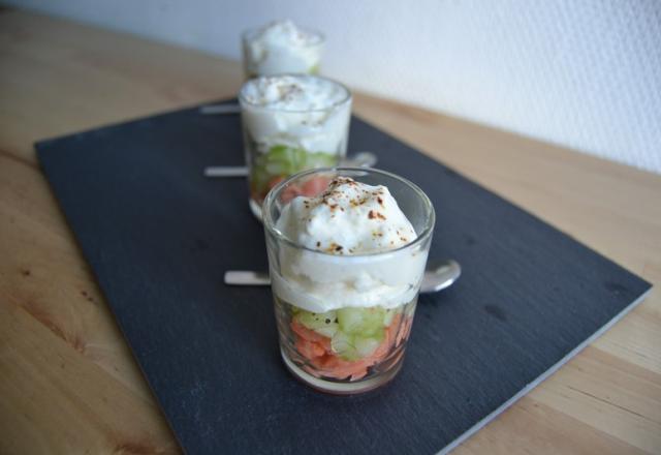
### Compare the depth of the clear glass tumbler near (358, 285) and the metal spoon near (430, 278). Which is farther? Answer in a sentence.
Between the clear glass tumbler near (358, 285) and the metal spoon near (430, 278), the more distant from the lens is the metal spoon.

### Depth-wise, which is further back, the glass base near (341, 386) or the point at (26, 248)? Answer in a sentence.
Looking at the glass base near (341, 386) and the point at (26, 248), the one further back is the point at (26, 248).

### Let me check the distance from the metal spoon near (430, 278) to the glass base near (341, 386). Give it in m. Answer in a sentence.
A straight line from the metal spoon near (430, 278) to the glass base near (341, 386) would be 0.081 metres long.

